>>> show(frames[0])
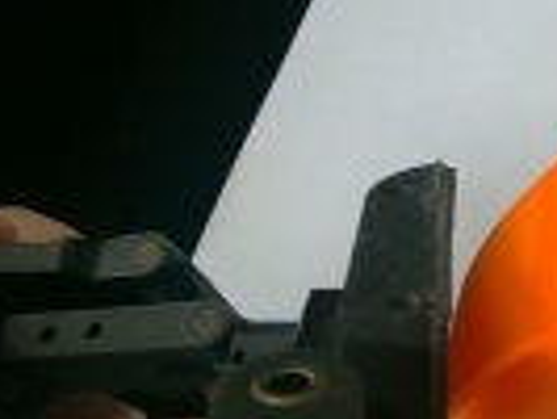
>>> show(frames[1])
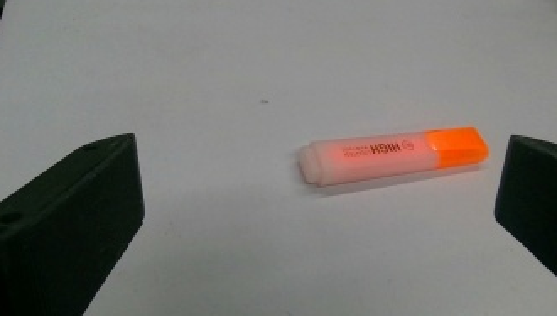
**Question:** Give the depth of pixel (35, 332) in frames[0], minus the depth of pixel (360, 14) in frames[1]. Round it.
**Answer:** -12 cm

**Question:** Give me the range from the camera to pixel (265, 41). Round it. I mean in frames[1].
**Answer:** 27 cm

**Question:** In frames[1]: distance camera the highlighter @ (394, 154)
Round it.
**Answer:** 21 cm

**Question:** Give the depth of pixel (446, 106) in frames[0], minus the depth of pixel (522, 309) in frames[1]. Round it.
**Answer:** 16 cm

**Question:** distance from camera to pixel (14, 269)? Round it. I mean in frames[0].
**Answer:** 20 cm

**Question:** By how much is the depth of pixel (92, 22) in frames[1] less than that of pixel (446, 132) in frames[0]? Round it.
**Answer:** 8 cm

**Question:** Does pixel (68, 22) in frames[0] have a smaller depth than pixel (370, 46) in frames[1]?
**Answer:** no

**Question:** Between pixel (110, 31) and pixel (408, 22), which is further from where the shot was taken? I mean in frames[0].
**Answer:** pixel (110, 31)

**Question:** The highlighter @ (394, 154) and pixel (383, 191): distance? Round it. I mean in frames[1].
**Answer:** 2 cm

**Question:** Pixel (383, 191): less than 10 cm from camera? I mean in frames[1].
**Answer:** no

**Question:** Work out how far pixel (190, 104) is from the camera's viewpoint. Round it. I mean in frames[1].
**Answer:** 22 cm

